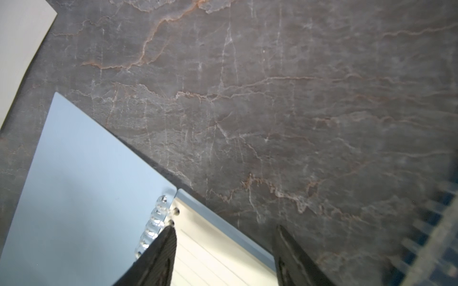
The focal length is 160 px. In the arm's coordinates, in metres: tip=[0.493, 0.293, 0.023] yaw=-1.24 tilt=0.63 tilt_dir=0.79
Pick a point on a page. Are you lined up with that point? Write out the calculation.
Page: at (212, 261)
Spot straight below the gripper: (230, 226)
Error right in the picture ≈ -0.013 m
Error up in the picture ≈ -0.022 m
Picture right, in the arm's axes = (cos(yaw), sin(yaw)) = (cos(-1.24), sin(-1.24)) = (0.325, -0.946)
Picture up, in the arm's axes = (-sin(yaw), cos(yaw)) = (0.946, 0.325)
Move = error right × picture right + error up × picture up = -0.013 × (0.325, -0.946) + (-0.022) × (0.946, 0.325) = (-0.025, 0.005) m
New position = tip + move = (0.493, 0.293) + (-0.025, 0.005) = (0.468, 0.298) m
Distance to move = √((-0.025)² + 0.005²) = 0.025 m
Lined up (within 0.02 m)? 0.025 ≥ 0.02, so no
